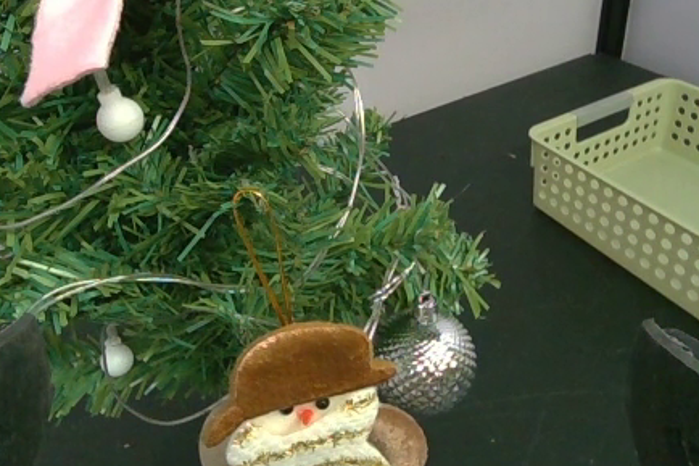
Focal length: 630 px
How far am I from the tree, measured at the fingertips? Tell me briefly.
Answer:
0.126 m, roughly.
